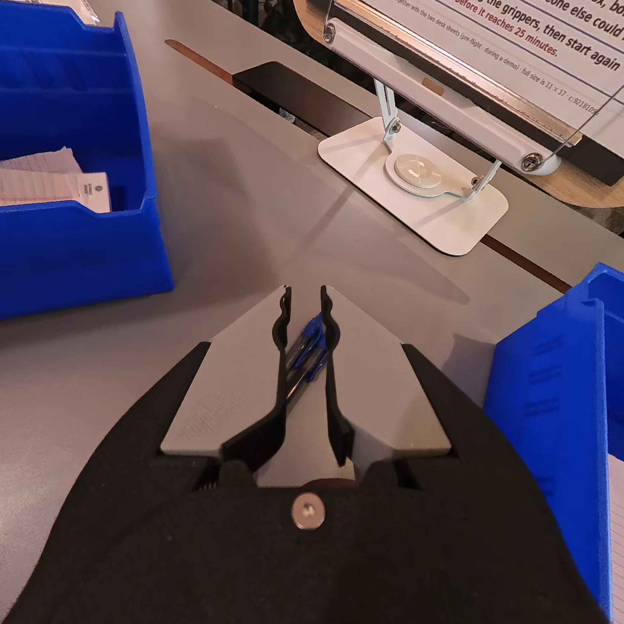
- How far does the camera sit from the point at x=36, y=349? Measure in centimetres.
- Its depth is about 19.1 centimetres.
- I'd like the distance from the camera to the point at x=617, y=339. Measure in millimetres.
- Roughly 215 millimetres.
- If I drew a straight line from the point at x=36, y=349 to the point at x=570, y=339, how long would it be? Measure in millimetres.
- 349 millimetres or so.
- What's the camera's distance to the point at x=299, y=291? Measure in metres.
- 0.257 metres, roughly.
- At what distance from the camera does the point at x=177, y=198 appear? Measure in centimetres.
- Depth: 28.0 centimetres.
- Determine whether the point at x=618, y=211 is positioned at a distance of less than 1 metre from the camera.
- No.
